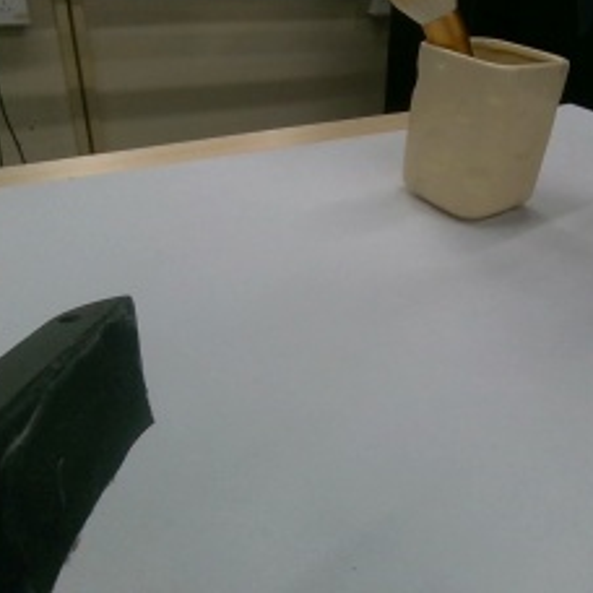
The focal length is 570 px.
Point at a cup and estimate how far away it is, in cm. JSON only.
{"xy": [479, 128], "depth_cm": 36.2}
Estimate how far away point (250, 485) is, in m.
0.20
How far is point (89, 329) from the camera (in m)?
0.08
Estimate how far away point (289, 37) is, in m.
1.64
